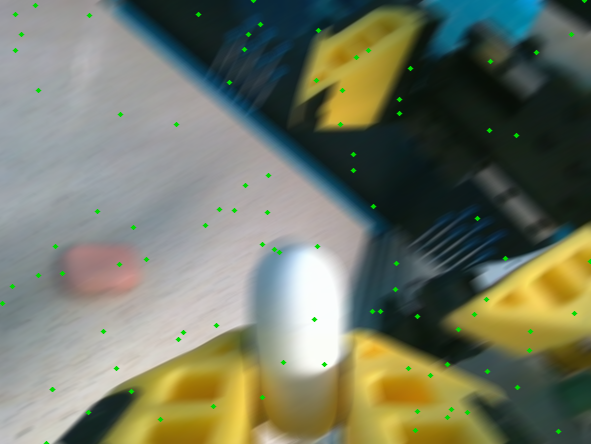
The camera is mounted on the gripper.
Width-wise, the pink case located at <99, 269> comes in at 4.2 centimetres.
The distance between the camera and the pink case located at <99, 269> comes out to 29.6 centimetres.
